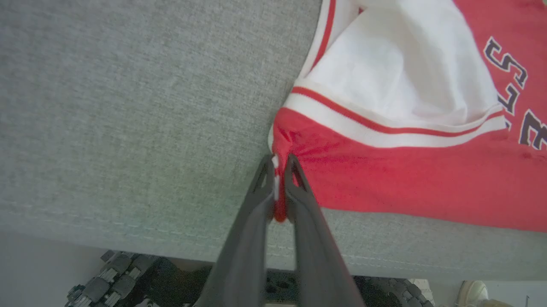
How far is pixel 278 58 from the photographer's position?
0.103 m

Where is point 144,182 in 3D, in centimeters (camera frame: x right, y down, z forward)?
(-5.8, 1.7, 9.3)

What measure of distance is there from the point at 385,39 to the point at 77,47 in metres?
0.146

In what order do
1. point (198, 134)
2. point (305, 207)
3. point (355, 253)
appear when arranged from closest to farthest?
point (305, 207) < point (198, 134) < point (355, 253)

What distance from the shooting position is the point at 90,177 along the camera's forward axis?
8.8 cm

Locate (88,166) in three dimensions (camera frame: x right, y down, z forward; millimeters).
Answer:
(-80, 9, 87)

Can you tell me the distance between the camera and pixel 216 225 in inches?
4.24

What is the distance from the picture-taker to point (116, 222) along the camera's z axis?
97 mm

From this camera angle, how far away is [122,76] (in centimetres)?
8.6

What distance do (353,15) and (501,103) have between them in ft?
0.418

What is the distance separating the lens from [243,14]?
0.098m

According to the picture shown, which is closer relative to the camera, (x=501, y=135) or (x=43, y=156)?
(x=43, y=156)

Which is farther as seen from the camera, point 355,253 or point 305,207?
point 355,253

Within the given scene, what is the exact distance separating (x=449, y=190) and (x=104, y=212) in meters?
0.207

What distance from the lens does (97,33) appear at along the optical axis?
0.083m

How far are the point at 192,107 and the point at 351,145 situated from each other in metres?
0.083

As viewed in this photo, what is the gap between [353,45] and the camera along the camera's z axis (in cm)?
11.1

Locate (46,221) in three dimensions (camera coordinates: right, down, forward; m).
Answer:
(-0.103, 0.035, 0.089)

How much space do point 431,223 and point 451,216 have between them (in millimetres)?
17

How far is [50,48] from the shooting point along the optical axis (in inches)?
3.09

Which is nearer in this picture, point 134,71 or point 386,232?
point 134,71

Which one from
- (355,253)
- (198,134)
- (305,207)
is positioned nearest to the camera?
(305,207)

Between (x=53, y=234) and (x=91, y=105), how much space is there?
0.065 meters
